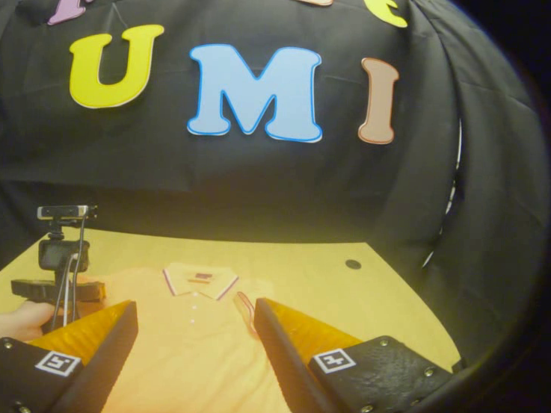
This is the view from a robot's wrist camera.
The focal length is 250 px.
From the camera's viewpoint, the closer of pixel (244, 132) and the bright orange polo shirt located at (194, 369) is the bright orange polo shirt located at (194, 369).
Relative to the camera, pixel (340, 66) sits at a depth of 0.56 meters.
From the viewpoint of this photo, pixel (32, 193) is 0.46 meters away.
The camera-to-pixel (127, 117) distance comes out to 0.51 meters.
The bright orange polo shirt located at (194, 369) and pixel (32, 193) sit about 0.76 meters from each other.
